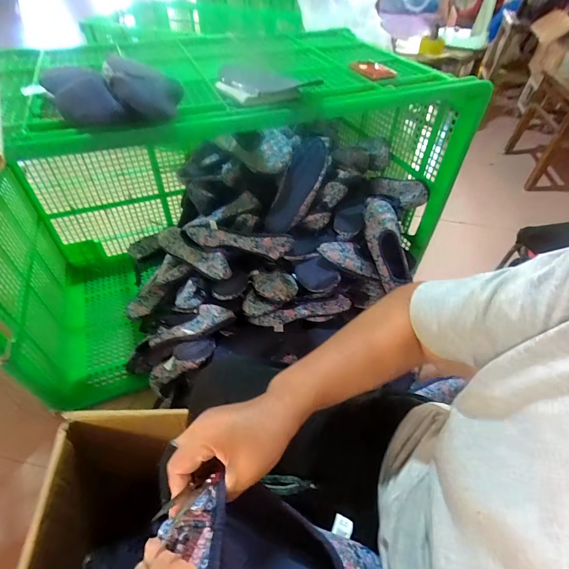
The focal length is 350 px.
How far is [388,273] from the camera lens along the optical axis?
0.863m

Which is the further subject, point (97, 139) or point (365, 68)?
point (365, 68)

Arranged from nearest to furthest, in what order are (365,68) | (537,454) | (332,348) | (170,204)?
(537,454)
(332,348)
(365,68)
(170,204)

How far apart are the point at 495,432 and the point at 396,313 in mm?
146

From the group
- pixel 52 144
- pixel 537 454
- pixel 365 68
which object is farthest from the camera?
pixel 365 68

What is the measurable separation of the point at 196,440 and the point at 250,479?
2.25 inches

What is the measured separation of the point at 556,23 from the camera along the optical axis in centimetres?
199.8

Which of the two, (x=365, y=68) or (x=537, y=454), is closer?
(x=537, y=454)

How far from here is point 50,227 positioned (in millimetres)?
1067

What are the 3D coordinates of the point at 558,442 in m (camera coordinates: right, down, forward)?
(0.177, 0.102, 0.223)

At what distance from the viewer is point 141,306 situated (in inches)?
33.98

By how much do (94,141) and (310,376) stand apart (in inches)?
17.17

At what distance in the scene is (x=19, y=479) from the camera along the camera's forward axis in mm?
776

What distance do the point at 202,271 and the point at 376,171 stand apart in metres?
0.578

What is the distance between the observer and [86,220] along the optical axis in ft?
3.632

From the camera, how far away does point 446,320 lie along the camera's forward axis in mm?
339

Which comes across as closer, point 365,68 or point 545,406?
point 545,406

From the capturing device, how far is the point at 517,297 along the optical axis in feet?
0.932

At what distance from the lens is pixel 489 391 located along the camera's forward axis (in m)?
0.292

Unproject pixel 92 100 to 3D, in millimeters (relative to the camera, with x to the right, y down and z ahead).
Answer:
(-266, -255, 478)

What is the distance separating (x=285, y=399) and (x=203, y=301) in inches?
20.80

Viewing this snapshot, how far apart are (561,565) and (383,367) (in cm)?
20.2

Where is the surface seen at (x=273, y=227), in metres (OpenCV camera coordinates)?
(-0.030, -0.159, 0.960)
